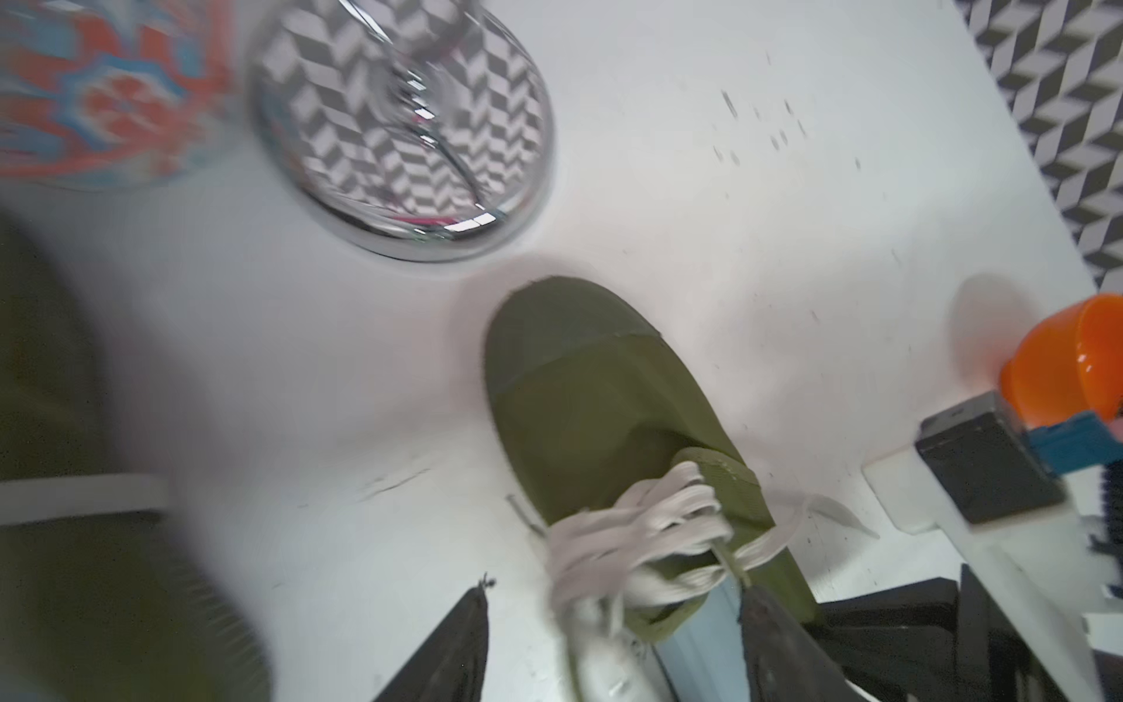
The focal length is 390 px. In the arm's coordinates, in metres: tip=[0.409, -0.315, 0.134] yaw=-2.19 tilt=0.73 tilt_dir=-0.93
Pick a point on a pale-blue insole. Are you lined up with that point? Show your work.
Pale-blue insole: at (698, 633)
Going straight down, the gripper lands at: (526, 521)
Error right in the picture ≈ 0.087 m
Error up in the picture ≈ -0.052 m
Picture right, in the arm's axes = (cos(yaw), sin(yaw)) = (cos(-2.19), sin(-2.19)) = (-0.580, -0.814)
Picture up, in the arm's axes = (-sin(yaw), cos(yaw)) = (0.814, -0.580)
Move = error right × picture right + error up × picture up = 0.087 × (-0.580, -0.814) + (-0.052) × (0.814, -0.580) = (-0.093, -0.041) m
Target = tip + move = (0.409, -0.315) + (-0.093, -0.041) = (0.316, -0.356) m
Distance to move = √((-0.093)² + (-0.041)²) = 0.102 m
Lined up (within 0.02 m)? 0.102 ≥ 0.02, so no
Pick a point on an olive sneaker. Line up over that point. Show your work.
Olive sneaker: at (596, 394)
Going straight down, the gripper lands at: (526, 521)
Error right in the picture ≈ 0.025 m
Error up in the picture ≈ 0.057 m
Picture right, in the arm's axes = (cos(yaw), sin(yaw)) = (cos(-2.19), sin(-2.19)) = (-0.580, -0.814)
Picture up, in the arm's axes = (-sin(yaw), cos(yaw)) = (0.814, -0.580)
Move = error right × picture right + error up × picture up = 0.025 × (-0.580, -0.814) + 0.057 × (0.814, -0.580) = (0.032, -0.053) m
Target = tip + move = (0.409, -0.315) + (0.032, -0.053) = (0.441, -0.368) m
Distance to move = √(0.032² + (-0.053)²) = 0.062 m
Lined up to begin with (within 0.02 m)? 0.062 ≥ 0.02, so no
